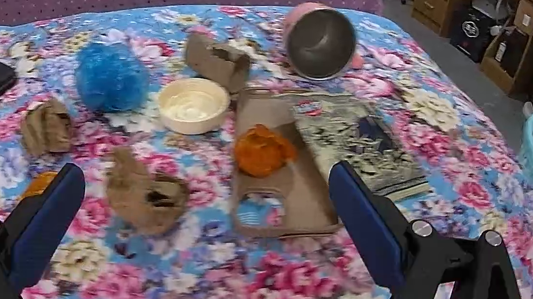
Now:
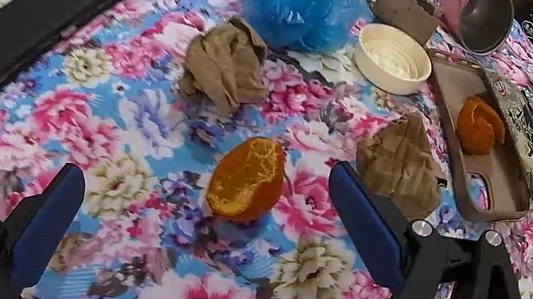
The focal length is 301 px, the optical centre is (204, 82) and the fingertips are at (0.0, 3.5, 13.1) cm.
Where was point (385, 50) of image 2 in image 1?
[193, 99]
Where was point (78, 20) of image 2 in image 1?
out of view
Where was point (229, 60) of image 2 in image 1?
[40, 125]
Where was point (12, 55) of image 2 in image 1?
out of view
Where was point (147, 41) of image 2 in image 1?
[17, 116]
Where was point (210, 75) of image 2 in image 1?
[30, 135]
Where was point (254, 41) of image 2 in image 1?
[56, 111]
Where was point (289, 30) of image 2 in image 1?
[91, 99]
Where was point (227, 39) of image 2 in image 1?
[40, 111]
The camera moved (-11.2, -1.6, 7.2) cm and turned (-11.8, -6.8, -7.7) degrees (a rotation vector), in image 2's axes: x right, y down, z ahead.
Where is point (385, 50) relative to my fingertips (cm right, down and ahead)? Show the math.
In image 1: (193, 99)
Lens distortion: too large to triangulate
Estimated depth ≈ 18.5 cm
Right of the camera ≈ 12.9 cm
Down from the camera ≈ -2.3 cm
From the fingertips = (right, down, depth) - fingertips = (12.9, -2.3, 18.5) - (0.0, 3.5, 13.1) = (12.9, -5.8, 5.4) cm
Between the fingers? no
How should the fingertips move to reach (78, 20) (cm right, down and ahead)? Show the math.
In image 1: out of view, so can't triangulate
Estimated depth ≈ 20.5 cm
Right of the camera ≈ -9.3 cm
Down from the camera ≈ -4.6 cm
From the fingertips = (right, down, depth) - fingertips = (-9.3, -4.6, 20.5) - (0.0, 3.5, 13.1) = (-9.3, -8.1, 7.4) cm
Between the fingers? no
